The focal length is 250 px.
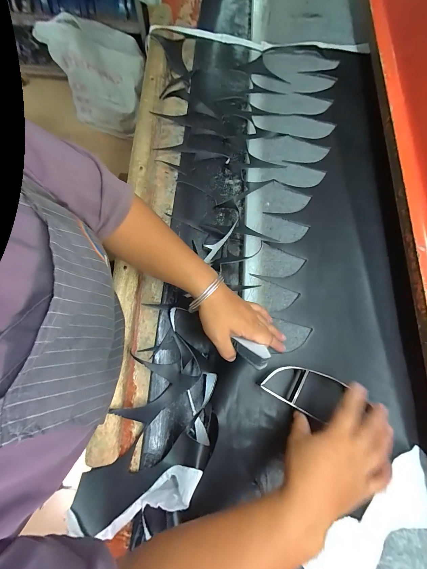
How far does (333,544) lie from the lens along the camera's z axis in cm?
34.1

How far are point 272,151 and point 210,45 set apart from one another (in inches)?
11.56

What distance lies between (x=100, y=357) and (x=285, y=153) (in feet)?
1.679

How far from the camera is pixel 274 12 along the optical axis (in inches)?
23.65

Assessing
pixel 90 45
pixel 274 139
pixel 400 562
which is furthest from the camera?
pixel 90 45

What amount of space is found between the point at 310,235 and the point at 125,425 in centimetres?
45.6

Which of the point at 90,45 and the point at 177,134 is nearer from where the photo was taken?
the point at 177,134

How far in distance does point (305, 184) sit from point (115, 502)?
2.035 ft

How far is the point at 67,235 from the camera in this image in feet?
0.762

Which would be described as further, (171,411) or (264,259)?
(264,259)

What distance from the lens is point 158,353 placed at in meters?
0.420

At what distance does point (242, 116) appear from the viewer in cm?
55.4

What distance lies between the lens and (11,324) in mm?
195

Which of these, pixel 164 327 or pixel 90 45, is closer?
pixel 164 327

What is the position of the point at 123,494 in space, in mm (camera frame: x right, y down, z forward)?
(-131, 307, 366)

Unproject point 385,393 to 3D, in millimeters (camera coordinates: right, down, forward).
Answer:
(264, 168, 387)

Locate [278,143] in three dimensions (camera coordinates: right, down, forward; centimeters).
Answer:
(13.8, -29.7, 52.8)

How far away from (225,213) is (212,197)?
0.157 feet

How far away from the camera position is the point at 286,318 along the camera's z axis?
16.93 inches

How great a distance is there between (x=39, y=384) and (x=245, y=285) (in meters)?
0.323

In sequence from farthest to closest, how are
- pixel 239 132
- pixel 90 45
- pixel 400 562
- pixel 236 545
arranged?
1. pixel 90 45
2. pixel 239 132
3. pixel 400 562
4. pixel 236 545

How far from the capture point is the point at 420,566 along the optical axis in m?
0.340

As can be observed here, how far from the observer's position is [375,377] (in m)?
0.395
